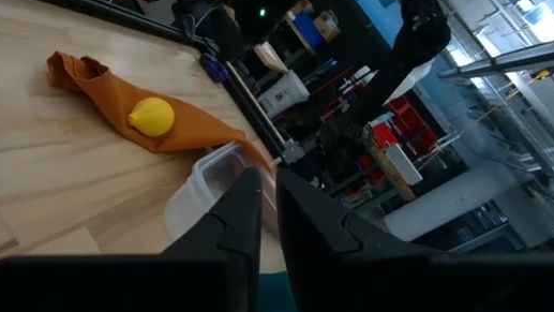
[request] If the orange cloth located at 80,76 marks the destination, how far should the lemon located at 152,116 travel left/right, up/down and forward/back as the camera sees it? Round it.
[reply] 2 inches to the left, then 1 inch up, then 2 inches back
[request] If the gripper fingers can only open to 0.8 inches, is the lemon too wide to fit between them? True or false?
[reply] True
